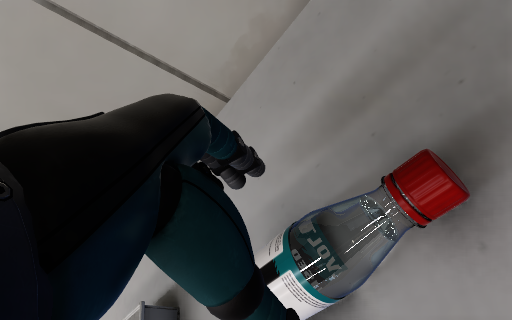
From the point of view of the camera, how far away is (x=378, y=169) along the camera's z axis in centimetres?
23.8

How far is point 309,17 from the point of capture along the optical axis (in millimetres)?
381

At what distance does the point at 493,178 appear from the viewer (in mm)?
179

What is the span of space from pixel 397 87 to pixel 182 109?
196mm

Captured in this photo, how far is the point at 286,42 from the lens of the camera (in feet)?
1.32

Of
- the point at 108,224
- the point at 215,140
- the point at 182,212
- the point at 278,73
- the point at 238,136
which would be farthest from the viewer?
the point at 278,73

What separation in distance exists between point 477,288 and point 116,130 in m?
0.19

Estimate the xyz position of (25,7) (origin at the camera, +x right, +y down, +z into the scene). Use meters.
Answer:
(-0.280, -0.185, 0.384)

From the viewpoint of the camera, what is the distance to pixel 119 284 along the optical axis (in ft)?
0.23

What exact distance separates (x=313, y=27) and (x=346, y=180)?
7.99 inches

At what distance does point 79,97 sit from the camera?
481 mm

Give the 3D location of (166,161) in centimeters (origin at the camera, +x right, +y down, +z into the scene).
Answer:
(-2.6, 0.0, 9.3)

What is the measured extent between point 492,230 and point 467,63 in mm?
112

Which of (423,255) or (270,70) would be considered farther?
(270,70)

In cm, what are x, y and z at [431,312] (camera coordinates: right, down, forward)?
(10.0, 8.7, 18.0)

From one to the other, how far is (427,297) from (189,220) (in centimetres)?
16.6

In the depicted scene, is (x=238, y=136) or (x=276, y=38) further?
(x=276, y=38)

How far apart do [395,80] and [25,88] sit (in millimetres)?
489

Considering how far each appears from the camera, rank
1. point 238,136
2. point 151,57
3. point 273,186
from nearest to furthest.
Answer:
1. point 238,136
2. point 273,186
3. point 151,57

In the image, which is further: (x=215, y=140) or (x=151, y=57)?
(x=151, y=57)

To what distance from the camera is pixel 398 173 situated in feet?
0.58

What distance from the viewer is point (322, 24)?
1.166 ft

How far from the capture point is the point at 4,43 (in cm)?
40.8
